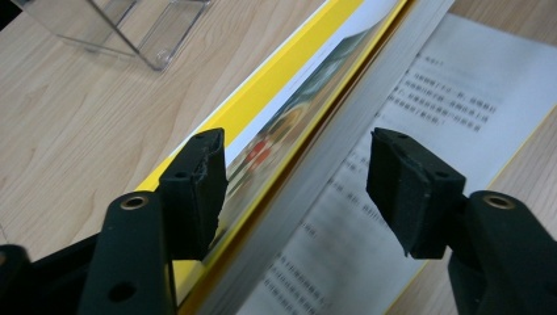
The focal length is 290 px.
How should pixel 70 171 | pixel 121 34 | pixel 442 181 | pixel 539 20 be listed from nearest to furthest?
pixel 442 181 < pixel 539 20 < pixel 121 34 < pixel 70 171

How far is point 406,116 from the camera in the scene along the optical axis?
16.3 centimetres

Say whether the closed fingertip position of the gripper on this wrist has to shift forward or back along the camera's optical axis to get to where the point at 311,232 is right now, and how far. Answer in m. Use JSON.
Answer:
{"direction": "forward", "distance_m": 0.041}

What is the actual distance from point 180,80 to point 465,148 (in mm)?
204

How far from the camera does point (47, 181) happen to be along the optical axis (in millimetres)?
227

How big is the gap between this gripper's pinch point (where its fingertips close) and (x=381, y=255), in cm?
6.7

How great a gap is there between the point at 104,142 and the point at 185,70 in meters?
0.087

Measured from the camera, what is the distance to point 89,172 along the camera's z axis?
21.8 cm

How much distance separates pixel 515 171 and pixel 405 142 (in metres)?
0.085

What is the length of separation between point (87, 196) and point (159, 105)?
0.086 meters

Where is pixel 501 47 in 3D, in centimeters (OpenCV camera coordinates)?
(12.8, -6.3, 16.3)

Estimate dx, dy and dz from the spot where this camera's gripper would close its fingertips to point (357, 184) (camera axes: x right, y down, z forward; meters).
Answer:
(0.033, 0.012, 0.043)

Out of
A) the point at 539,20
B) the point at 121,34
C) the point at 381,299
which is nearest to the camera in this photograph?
the point at 381,299

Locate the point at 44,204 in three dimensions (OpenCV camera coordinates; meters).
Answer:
(-0.181, 0.036, 0.218)

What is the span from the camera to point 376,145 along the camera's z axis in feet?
0.332

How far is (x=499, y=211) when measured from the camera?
0.215 feet

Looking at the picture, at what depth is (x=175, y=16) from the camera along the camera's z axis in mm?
269

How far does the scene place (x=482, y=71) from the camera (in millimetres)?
160

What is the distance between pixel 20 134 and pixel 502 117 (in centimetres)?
37.6

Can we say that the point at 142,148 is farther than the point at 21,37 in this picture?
No

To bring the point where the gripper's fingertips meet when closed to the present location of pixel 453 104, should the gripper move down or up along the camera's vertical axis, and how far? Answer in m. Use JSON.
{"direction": "up", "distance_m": 0.031}

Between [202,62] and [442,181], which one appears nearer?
[442,181]

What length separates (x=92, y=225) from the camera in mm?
196

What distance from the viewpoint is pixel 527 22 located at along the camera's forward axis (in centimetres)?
16.4

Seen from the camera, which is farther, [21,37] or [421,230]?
[21,37]

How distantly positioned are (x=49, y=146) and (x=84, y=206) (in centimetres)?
8.3

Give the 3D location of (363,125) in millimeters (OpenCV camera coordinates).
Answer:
(48, -19, 163)
